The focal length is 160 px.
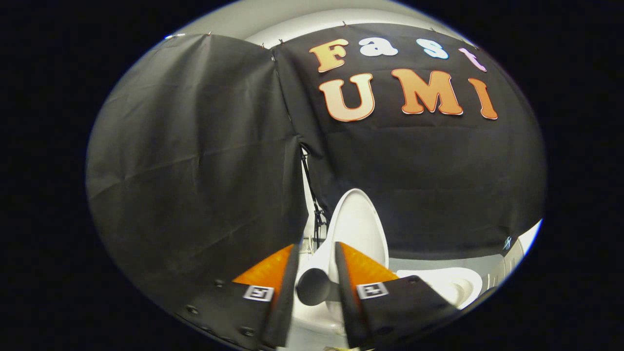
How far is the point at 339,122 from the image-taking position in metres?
0.951

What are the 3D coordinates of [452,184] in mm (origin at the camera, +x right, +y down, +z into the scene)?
(812, 16, 692)

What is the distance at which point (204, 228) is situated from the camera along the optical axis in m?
0.499

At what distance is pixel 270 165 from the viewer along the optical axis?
893 mm

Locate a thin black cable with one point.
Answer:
(310, 185)

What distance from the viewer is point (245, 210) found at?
71.6cm

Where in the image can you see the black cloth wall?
[195,156]

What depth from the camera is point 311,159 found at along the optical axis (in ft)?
3.921

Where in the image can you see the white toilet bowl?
[453, 285]

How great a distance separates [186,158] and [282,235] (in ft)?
2.455

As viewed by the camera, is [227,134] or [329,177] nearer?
[227,134]

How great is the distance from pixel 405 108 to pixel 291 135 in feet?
2.541

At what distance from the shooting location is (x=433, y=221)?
2.719ft

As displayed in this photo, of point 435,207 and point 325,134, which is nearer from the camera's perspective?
point 435,207

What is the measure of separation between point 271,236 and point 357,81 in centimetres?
119.3

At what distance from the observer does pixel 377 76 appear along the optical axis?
0.693 metres

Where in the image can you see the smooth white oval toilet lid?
[360,225]

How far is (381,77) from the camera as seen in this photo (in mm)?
685

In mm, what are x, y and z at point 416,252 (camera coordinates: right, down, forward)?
(798, 646, 973)

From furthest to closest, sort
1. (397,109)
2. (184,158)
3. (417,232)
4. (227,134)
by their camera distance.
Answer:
(417,232), (397,109), (227,134), (184,158)

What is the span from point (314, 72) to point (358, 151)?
723mm
